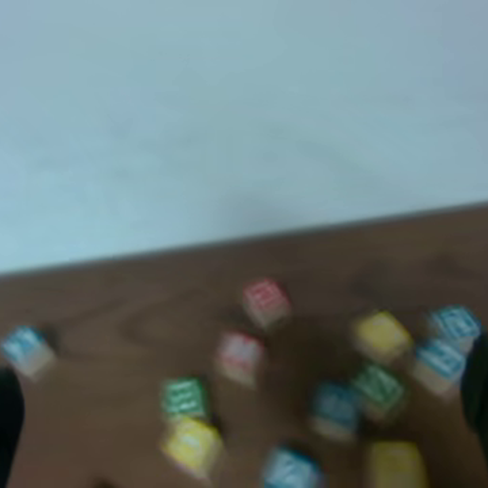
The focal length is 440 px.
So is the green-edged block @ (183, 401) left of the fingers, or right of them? left
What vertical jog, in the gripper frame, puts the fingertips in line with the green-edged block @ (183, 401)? 197 mm down
